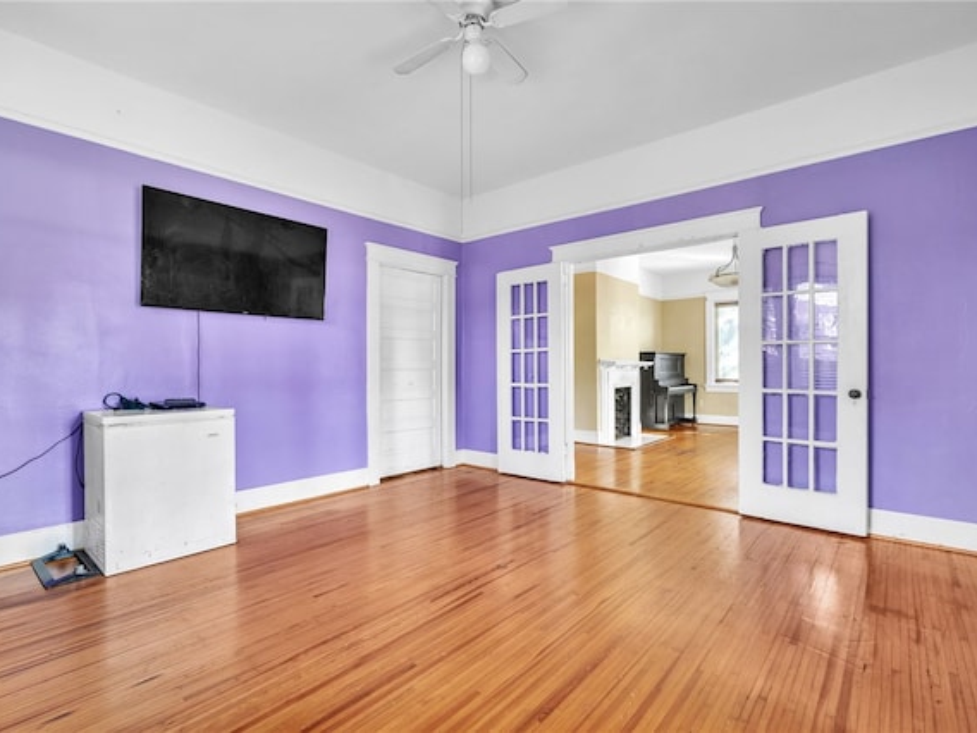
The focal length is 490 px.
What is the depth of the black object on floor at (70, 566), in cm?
270.0
